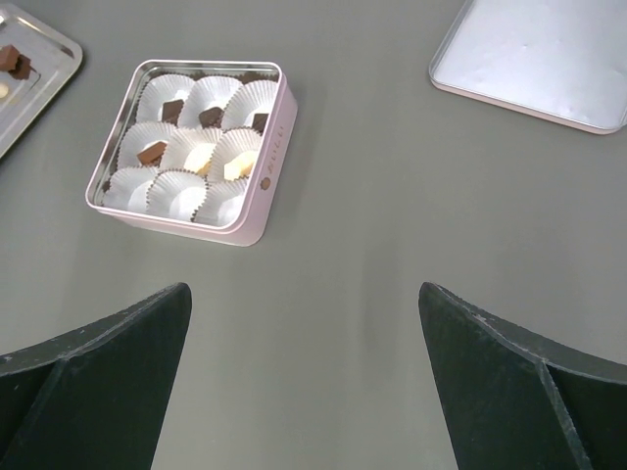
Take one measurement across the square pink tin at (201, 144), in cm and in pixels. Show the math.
Real size ≈ 19.2 cm
Opposite edges: (115, 120), (281, 166)
Size in the image = √((281 − 115)² + (166 − 120)²) = 172 px
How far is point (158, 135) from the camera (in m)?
0.433
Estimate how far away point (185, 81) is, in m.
0.440
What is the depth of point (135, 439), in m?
0.102
